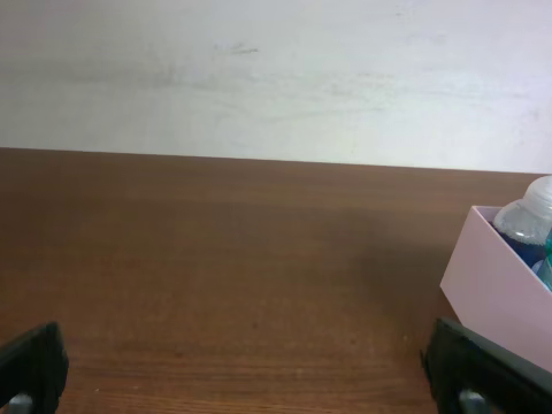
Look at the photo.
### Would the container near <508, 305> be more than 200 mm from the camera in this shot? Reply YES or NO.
YES

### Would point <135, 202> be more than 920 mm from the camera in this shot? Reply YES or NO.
NO

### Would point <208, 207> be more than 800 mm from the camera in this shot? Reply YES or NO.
NO

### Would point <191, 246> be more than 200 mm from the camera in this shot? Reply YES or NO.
YES

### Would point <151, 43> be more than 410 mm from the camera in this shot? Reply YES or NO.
YES

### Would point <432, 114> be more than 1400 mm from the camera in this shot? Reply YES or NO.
NO

